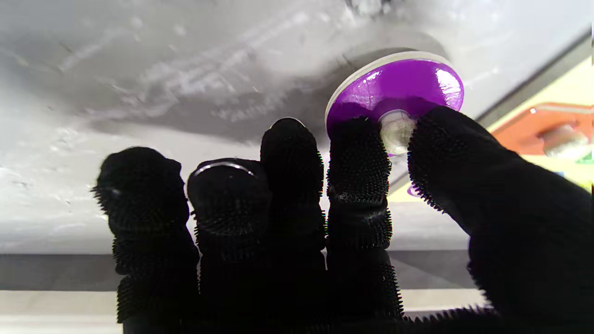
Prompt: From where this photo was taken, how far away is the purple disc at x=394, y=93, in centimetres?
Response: 7.9 centimetres

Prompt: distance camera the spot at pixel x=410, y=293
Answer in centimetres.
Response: 51.8 centimetres

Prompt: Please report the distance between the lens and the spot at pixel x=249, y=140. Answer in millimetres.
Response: 112 millimetres

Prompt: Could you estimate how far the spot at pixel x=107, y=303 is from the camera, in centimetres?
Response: 34.3 centimetres

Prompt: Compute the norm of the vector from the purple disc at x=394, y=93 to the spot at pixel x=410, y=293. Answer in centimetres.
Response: 56.1 centimetres

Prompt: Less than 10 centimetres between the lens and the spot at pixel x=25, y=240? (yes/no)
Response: No

